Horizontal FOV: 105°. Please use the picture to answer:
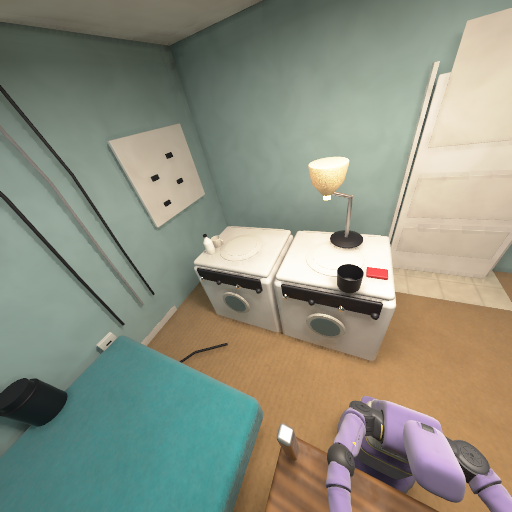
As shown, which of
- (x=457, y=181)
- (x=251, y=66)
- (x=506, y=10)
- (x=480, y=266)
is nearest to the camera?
(x=506, y=10)

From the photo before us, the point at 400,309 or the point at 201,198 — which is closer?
the point at 400,309

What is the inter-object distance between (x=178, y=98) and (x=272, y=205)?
5.536ft

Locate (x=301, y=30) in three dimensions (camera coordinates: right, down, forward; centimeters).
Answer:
(38.5, -190.8, 166.0)

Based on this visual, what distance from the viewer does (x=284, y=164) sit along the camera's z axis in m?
2.41

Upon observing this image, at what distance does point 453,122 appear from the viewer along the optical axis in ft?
4.97

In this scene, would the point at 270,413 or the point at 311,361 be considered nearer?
the point at 270,413

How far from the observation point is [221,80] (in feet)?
6.97

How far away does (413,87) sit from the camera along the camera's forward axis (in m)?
1.60

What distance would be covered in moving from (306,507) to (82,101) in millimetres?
2729

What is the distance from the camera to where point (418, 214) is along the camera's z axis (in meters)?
2.00

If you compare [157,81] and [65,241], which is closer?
[65,241]

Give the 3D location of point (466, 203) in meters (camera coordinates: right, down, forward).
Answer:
(1.920, -0.479, 1.789)

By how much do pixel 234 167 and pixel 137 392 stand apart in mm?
2625

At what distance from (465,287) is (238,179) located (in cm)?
296.1

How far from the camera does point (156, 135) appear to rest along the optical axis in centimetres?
201.1

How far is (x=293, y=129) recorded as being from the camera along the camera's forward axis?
2.14 meters

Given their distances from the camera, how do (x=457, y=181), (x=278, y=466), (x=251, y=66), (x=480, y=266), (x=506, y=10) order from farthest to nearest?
(x=480, y=266) → (x=251, y=66) → (x=457, y=181) → (x=506, y=10) → (x=278, y=466)

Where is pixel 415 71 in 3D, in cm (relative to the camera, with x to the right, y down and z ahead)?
(126.0, -145.8, 155.0)

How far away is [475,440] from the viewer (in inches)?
50.09

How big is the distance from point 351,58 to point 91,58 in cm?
210.7

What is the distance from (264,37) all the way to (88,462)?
3466 mm

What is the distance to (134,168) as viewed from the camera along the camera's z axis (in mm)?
1855
